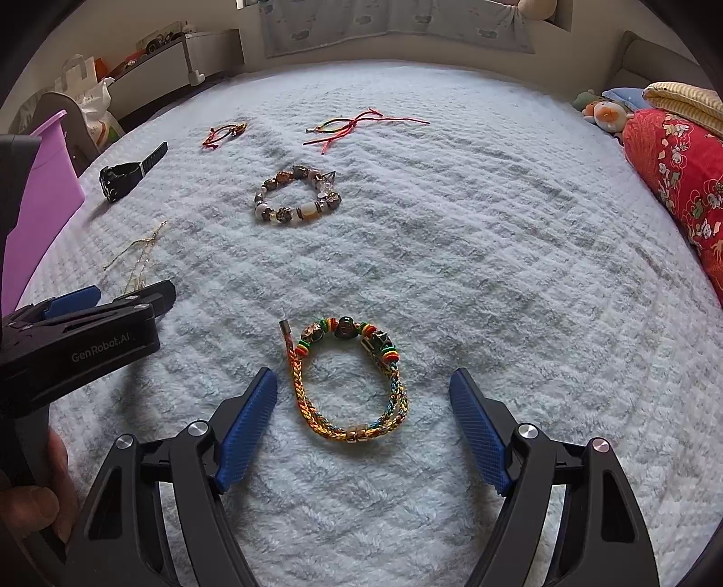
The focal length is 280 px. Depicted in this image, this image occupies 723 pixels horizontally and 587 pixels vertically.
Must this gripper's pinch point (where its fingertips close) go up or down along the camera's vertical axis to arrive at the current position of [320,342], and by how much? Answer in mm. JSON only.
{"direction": "up", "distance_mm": 21}

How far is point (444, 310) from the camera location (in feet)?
0.42

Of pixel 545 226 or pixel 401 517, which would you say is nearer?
pixel 401 517

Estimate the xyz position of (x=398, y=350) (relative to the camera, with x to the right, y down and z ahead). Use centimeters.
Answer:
(1.5, 1.8, 11.8)

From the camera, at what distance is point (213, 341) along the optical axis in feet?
0.40

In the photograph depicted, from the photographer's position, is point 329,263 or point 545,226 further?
point 545,226

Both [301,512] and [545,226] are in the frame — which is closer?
[301,512]

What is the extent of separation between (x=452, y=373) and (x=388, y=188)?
136 mm

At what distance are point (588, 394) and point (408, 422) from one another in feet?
0.31

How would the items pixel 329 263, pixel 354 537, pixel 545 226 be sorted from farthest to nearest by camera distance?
pixel 545 226 > pixel 329 263 > pixel 354 537

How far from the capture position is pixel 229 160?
0.24 metres

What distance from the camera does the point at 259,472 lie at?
0.289 ft

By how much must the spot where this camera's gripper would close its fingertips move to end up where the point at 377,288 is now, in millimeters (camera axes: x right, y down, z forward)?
(6, -46, 7)

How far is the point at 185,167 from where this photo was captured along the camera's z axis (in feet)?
0.81

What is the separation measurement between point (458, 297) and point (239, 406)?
4.30 inches

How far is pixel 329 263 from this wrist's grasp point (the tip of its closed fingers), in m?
0.07

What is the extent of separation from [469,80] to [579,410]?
2.837 ft

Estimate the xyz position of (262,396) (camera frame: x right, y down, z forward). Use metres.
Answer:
(-0.038, 0.034, 0.098)

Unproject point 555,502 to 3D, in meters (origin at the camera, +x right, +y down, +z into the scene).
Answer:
(0.080, 0.081, 0.073)

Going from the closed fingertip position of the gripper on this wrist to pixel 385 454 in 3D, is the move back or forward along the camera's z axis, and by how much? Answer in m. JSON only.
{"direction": "back", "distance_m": 0.036}

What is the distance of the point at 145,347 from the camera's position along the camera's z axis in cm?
9.1

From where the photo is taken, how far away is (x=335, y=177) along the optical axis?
0.640 feet

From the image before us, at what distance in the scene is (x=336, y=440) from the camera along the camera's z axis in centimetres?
9.3

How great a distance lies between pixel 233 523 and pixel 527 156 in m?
0.38

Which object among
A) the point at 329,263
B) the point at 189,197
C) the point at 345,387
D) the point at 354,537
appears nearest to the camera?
the point at 354,537

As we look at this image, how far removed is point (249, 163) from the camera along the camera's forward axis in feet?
0.74

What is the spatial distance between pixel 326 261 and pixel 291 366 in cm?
6.1
